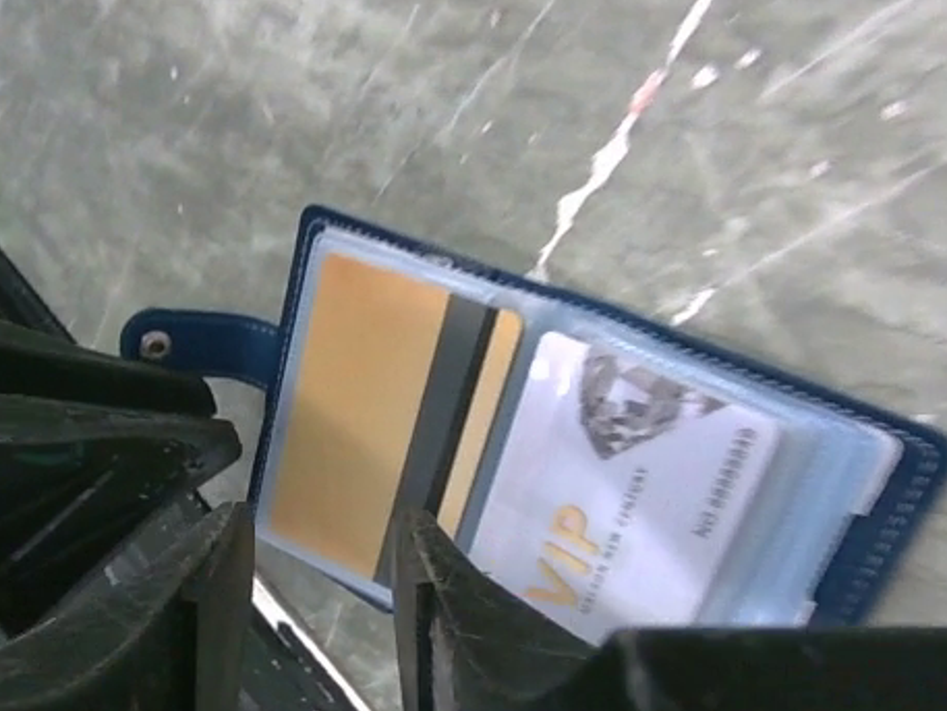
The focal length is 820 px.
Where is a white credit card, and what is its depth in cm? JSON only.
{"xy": [630, 473], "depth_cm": 17.6}
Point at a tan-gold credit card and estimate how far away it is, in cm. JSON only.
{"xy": [405, 363], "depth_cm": 20.8}
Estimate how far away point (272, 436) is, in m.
0.24
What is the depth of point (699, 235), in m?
0.17
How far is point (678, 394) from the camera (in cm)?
16.7
